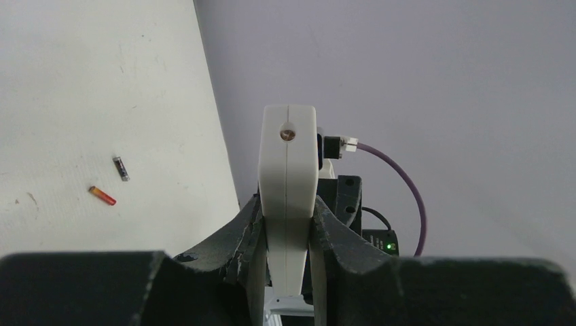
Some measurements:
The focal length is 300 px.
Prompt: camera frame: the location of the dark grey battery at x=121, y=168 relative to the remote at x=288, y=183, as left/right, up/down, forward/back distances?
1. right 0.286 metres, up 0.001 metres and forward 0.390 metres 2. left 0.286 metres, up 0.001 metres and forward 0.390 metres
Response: 2

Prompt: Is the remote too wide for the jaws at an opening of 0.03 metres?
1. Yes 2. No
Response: 2

